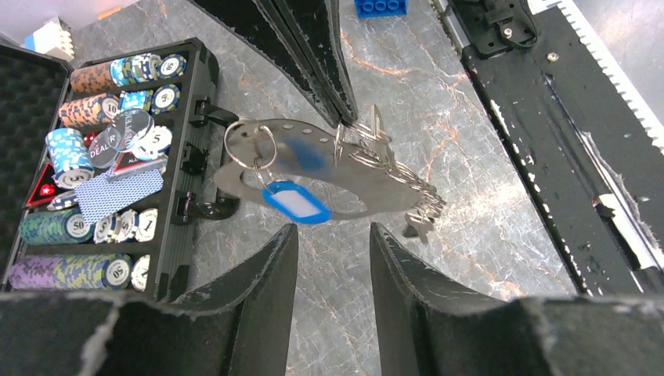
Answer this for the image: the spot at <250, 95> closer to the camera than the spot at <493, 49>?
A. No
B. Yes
A. No
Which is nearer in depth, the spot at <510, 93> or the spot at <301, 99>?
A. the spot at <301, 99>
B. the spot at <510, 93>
B. the spot at <510, 93>
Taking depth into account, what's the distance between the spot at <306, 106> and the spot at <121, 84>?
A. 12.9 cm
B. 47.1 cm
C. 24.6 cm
C. 24.6 cm
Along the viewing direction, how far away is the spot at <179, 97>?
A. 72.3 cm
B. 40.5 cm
B. 40.5 cm
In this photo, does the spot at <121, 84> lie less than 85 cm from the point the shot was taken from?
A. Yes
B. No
A. Yes
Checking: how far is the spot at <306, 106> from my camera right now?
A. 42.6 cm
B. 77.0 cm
A. 42.6 cm
